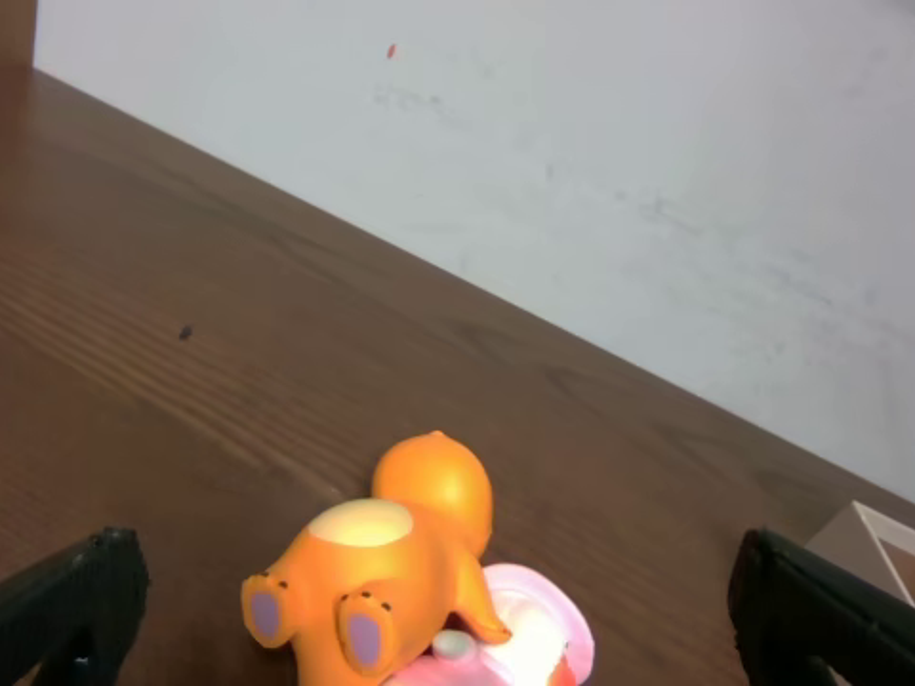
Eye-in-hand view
Reading the objects left to right like words in a sentence, does the pink-white toy @ x=544, y=658 come after or before the orange toy @ x=370, y=580?
[A] before
[B] after
Answer: B
If I widen the canvas only on the side opposite where the pink-white toy @ x=544, y=658 lies relative to the gripper, do I extend the right or left edge?
[A] right
[B] left
Answer: B
